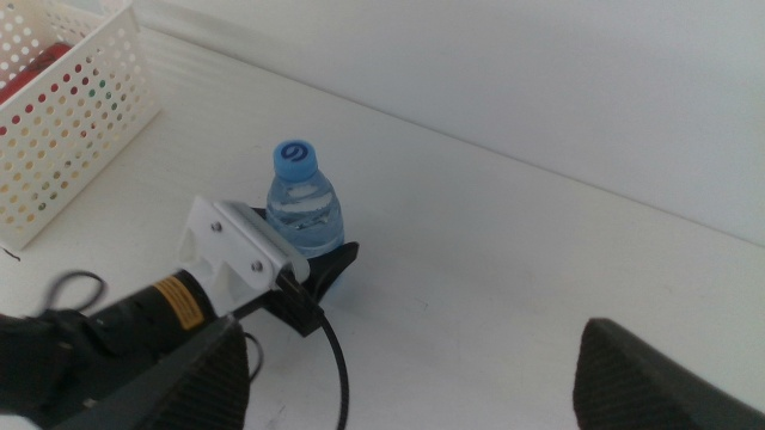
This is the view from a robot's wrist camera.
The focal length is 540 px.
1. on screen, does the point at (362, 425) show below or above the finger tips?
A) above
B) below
B) below
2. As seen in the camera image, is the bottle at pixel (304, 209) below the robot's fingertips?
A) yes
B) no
B) no
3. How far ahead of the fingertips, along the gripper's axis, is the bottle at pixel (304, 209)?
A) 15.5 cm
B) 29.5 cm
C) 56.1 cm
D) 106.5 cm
B) 29.5 cm
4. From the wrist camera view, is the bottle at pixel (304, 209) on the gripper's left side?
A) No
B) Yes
B) Yes
